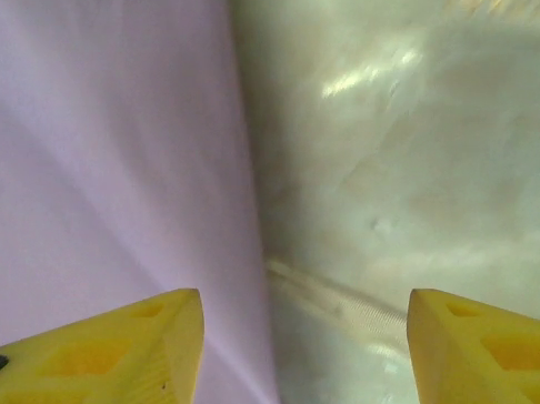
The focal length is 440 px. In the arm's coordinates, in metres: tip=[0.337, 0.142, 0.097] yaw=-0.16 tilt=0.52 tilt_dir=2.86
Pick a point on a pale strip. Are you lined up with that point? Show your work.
Pale strip: pixel (330, 301)
Where the gripper would land: (419, 162)
Offset right in the image ≈ -0.035 m
Offset up in the image ≈ -0.083 m
Image right, in the arm's axes = (cos(yaw), sin(yaw)) = (cos(-0.16), sin(-0.16)) = (0.987, -0.159)
Image up, in the arm's axes = (-sin(yaw), cos(yaw)) = (0.159, 0.987)
Move = offset right × image right + offset up × image up = -0.035 × (0.987, -0.159) + (-0.083) × (0.159, 0.987) = (-0.048, -0.076) m
Goal = tip + move = (0.337, 0.142) + (-0.048, -0.076) = (0.289, 0.066) m
Length of the move = √((-0.048)² + (-0.076)²) = 0.090 m
Lined up (within 0.02 m)? 0.090 ≥ 0.02, so no
